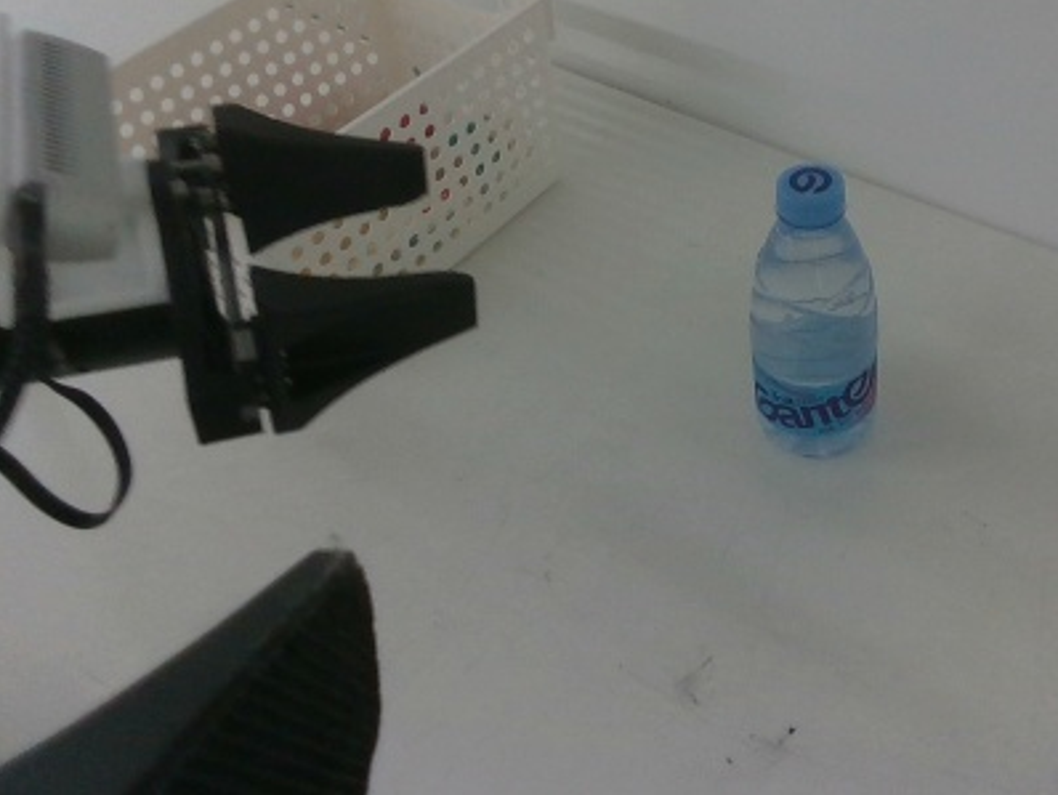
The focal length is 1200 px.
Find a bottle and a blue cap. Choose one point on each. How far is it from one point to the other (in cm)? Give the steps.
Bottle: at (814, 285), depth ≈ 55.3 cm
Blue cap: at (809, 187), depth ≈ 52.6 cm
Difference in the image plane ≈ 4.3 cm
Depth difference = 55.3 - 52.6 = 2.7 cm
Total distance = sqrt(difference in the image plane^2 + depth difference^2) = sqrt(4.3^2 + 2.7^2) = 5.1 cm
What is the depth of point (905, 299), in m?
0.715
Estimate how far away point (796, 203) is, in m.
0.525
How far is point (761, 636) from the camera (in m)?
0.560
